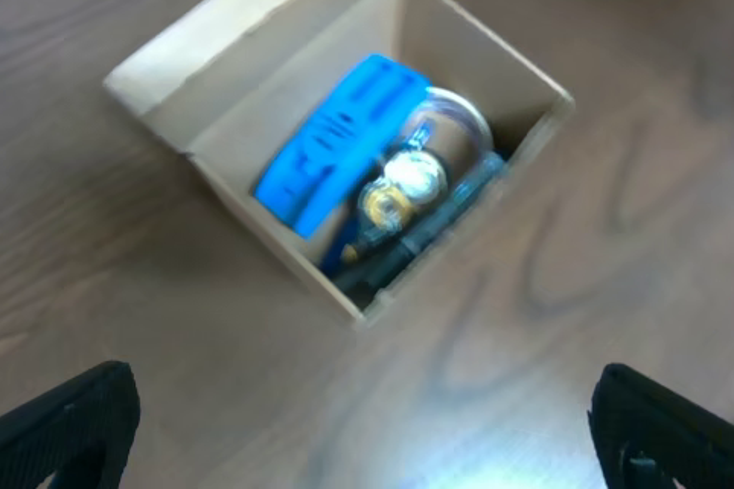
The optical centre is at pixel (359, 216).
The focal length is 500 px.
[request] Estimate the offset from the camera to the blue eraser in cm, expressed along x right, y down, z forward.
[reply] [-2.8, -3.5, 35.4]
